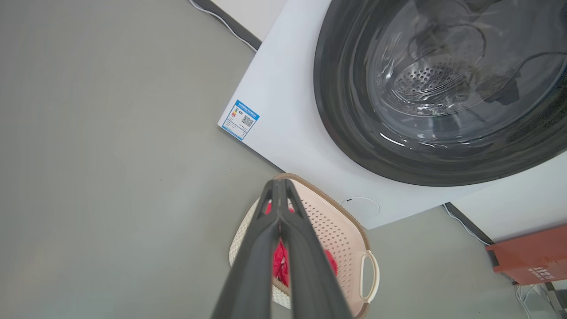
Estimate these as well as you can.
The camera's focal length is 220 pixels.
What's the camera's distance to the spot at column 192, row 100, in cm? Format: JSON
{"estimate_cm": 64.4}
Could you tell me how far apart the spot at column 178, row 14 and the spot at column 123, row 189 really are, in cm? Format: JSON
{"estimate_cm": 80.4}
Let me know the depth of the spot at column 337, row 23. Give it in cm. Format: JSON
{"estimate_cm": 36.8}
